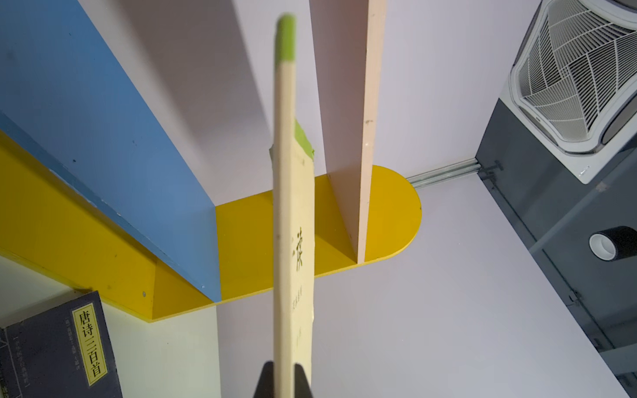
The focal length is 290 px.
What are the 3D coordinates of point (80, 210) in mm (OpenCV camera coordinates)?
(-351, 16, 390)

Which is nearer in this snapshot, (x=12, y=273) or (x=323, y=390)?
(x=12, y=273)

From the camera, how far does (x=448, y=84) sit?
78.5 cm

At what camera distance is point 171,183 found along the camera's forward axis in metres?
0.422

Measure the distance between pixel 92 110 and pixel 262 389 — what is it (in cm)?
31.8

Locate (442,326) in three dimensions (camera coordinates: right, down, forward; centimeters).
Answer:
(32.7, 32.4, 82.8)

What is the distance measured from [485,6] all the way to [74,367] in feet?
2.983

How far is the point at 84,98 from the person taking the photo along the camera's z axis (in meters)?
0.263

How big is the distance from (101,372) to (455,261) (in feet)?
2.897

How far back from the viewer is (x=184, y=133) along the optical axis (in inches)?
25.98

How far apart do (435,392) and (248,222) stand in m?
0.621

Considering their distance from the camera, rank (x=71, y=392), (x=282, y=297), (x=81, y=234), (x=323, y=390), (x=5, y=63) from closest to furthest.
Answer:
(x=282, y=297)
(x=5, y=63)
(x=71, y=392)
(x=81, y=234)
(x=323, y=390)

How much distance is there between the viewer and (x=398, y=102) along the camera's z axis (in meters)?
0.781

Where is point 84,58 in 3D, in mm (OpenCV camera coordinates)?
(-241, -136, 278)

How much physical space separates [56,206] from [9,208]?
0.064 metres

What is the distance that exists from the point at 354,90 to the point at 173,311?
18.32 inches

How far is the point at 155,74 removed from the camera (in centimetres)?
53.9

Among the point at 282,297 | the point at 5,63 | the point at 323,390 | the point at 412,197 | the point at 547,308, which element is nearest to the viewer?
the point at 282,297

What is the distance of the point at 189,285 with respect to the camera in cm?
51.8

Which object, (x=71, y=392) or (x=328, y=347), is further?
(x=328, y=347)

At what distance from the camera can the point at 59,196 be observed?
358 millimetres

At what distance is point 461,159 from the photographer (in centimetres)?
104.3

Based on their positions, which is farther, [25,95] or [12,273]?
[12,273]
